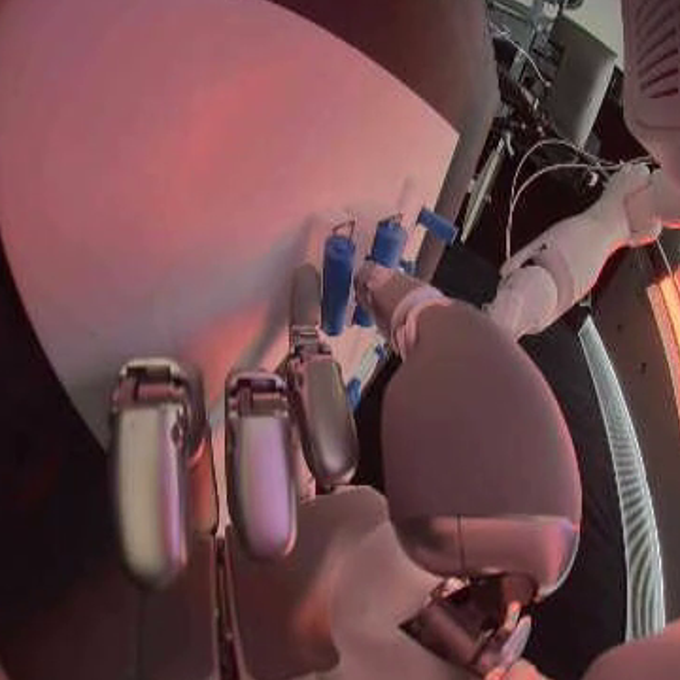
Range to the spot at column 227, row 242 in cm? Reply in plain English. Close to 8.4 centimeters.
Range to the spot at column 580, row 410 in cm? Reply in plain English. Close to 142.3 centimeters.
Range to the spot at column 254, row 93 in cm? Reply in plain English. Close to 6.4 centimeters.
Range to the spot at column 327, row 84 in cm? Reply in plain English. Close to 8.4 centimeters.
Range to the spot at column 144, row 305 in cm? Reply in plain English. Close to 6.5 centimeters.
Range to the spot at column 293, row 250 in cm? Reply in plain English. Close to 11.8 centimeters.
how far away is the spot at column 403, row 155 from the camera in this shot
In cm, please. Reply in plain English. The camera is 16.6 centimeters from the spot at column 403, row 155.
Judging from the image, how far is the spot at column 293, row 250 from the spot at column 227, row 242 in cm? Reply in plain English. That's roughly 3.9 centimeters.
